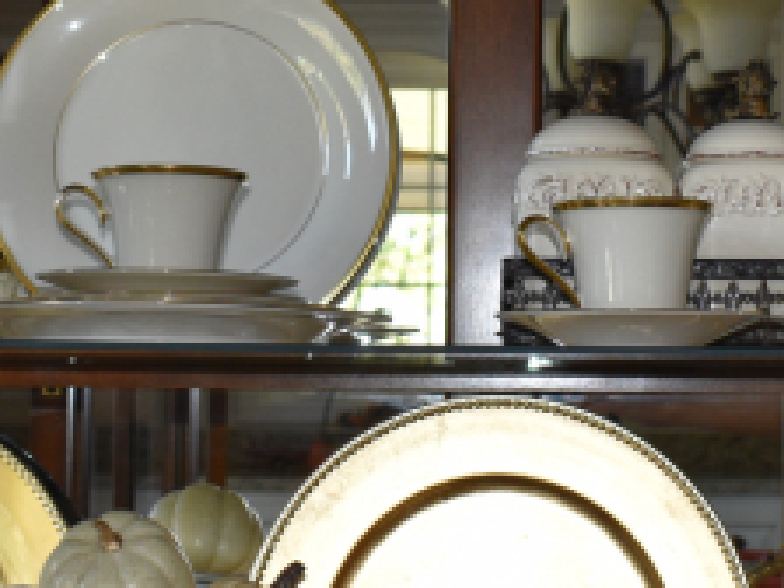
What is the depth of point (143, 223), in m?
1.05
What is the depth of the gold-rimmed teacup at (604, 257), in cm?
102.4
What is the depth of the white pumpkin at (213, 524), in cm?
117.7
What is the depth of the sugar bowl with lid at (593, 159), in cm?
109.2
